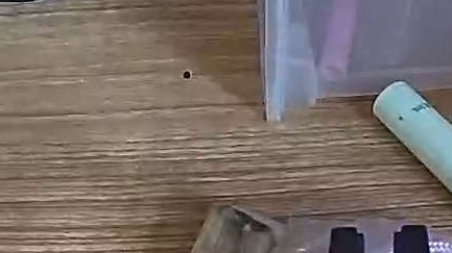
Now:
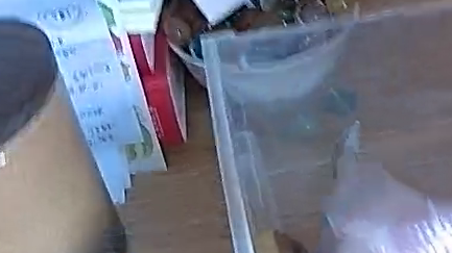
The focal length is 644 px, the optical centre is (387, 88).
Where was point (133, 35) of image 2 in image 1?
out of view
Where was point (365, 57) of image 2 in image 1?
out of view
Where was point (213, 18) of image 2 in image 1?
out of view
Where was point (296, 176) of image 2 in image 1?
out of view
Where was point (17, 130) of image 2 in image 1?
out of view
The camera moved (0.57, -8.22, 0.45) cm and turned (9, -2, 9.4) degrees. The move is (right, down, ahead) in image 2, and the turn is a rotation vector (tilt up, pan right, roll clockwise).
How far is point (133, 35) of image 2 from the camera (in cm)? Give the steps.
In image 1: out of view, so can't triangulate
Estimated depth ≈ 27.9 cm
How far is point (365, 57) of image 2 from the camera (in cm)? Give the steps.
In image 1: out of view, so can't triangulate
Estimated depth ≈ 31.8 cm
